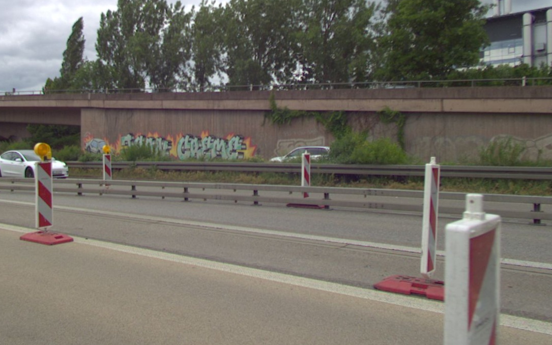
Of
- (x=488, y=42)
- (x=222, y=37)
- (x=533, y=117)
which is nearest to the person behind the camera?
(x=533, y=117)

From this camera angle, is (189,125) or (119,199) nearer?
(119,199)

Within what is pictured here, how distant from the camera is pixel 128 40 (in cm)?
6019

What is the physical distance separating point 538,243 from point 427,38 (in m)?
32.2

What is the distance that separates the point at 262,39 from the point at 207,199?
42.0 metres

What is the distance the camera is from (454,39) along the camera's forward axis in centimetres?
3672

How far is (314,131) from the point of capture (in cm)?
3145

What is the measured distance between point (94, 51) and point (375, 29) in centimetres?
3729

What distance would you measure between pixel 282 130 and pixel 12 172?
54.5ft

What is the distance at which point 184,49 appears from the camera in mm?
62298

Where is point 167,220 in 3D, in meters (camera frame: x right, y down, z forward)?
(-2.25, 0.96, 10.38)

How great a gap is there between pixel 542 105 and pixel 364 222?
1839cm

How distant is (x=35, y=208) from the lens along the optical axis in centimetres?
724

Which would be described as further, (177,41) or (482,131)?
(177,41)

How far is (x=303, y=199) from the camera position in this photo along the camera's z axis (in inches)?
479

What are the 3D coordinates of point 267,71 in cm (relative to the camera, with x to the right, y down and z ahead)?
(-106, -1087, 5617)

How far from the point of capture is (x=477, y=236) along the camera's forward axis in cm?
884

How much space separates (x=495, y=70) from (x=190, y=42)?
101ft

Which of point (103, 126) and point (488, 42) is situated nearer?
point (488, 42)

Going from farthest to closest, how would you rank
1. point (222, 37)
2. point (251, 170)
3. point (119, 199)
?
point (222, 37), point (251, 170), point (119, 199)

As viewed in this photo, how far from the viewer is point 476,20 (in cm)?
4161

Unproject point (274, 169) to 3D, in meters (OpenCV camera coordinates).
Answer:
(-0.08, -0.13, 18.49)

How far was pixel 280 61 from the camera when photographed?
59.6 m
